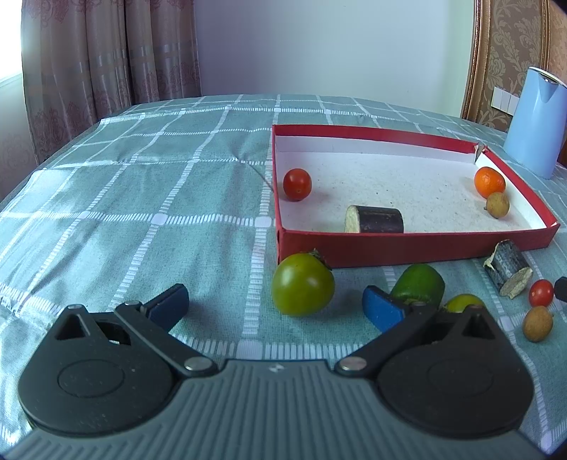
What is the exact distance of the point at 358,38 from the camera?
2.774ft

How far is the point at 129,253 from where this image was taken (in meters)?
0.177

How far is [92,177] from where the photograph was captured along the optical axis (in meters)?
0.268

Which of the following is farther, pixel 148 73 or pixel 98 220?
pixel 148 73

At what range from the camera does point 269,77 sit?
1059 mm

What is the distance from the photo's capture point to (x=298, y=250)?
0.155 m

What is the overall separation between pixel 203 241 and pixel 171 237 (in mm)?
28

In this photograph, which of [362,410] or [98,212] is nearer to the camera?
[362,410]

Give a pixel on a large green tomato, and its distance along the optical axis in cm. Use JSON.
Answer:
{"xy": [303, 283], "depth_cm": 12.9}

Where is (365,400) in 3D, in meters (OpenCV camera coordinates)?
(0.020, 0.039, 0.047)

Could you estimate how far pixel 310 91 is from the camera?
3.451 feet

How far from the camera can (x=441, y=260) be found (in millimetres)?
174

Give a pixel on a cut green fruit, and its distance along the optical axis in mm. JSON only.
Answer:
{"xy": [420, 283], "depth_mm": 125}

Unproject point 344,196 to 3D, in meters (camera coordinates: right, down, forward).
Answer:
(0.062, -0.025, 0.234)

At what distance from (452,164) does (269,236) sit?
0.289 metres

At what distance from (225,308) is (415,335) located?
0.106 metres

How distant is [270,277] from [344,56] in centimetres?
108.4

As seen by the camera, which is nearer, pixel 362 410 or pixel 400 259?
pixel 362 410

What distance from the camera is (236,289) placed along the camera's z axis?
0.157 metres
